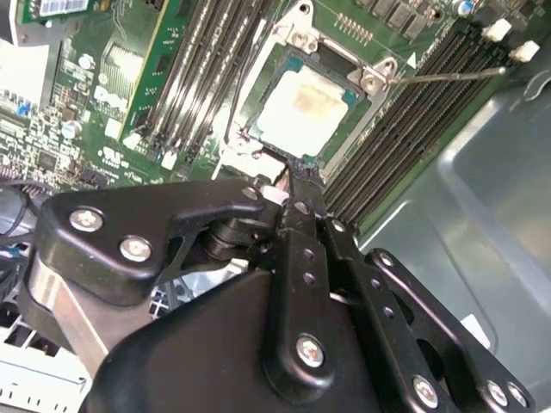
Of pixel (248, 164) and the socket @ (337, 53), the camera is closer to the socket @ (337, 53).
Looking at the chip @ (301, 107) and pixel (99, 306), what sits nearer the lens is pixel (99, 306).
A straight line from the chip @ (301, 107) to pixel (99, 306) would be 15.8cm long.
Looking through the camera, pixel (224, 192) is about 11.0cm away.
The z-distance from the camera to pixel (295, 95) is 19.2cm.
